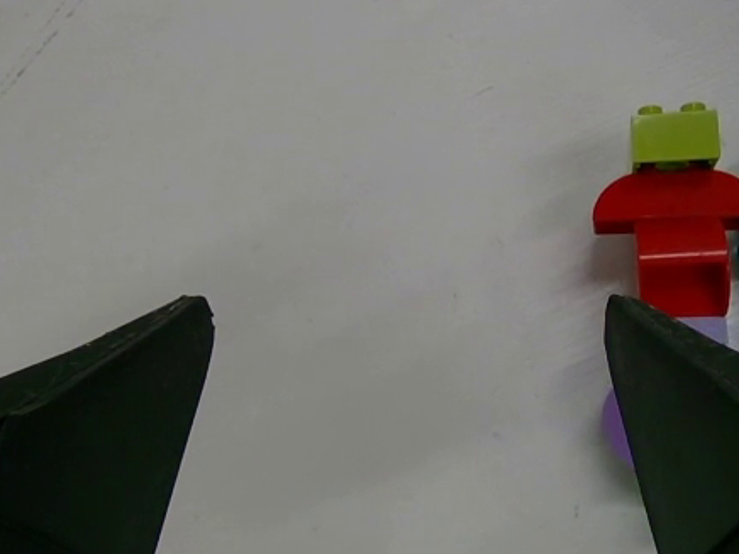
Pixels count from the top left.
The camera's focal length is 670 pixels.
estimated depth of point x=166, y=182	0.405 meters
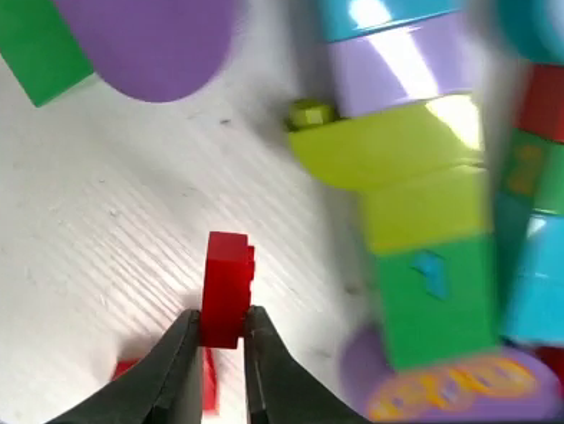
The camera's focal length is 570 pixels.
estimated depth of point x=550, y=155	0.157 meters
